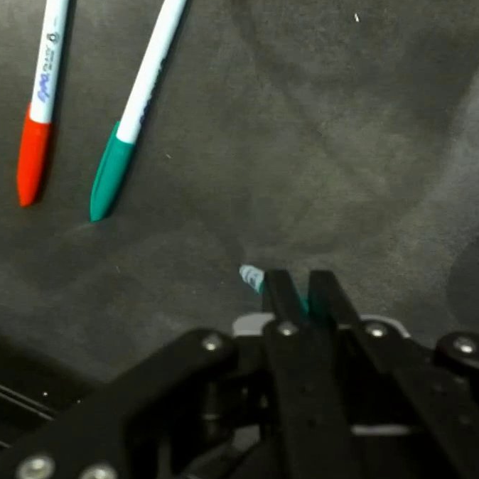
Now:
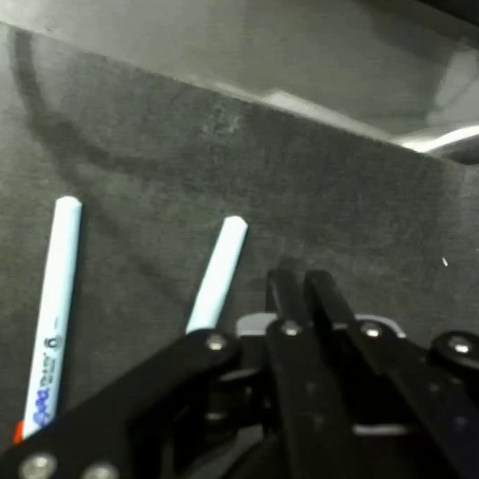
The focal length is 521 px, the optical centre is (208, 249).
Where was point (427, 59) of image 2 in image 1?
out of view
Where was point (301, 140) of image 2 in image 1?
out of view
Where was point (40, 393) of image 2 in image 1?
[43, 76]
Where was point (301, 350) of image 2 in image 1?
on the gripper
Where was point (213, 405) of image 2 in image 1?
on the gripper
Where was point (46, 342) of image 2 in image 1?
[48, 36]
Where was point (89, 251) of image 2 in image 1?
out of view
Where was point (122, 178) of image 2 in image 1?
out of view
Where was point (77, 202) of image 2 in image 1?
out of view
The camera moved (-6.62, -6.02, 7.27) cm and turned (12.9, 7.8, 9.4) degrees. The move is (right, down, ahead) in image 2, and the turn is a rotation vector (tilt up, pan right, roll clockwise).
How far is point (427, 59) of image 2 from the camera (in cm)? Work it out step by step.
In image 1: out of view, so can't triangulate
Depth ≈ 103.7 cm
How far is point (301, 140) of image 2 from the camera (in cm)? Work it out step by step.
In image 1: out of view, so can't triangulate
Depth ≈ 17.4 cm
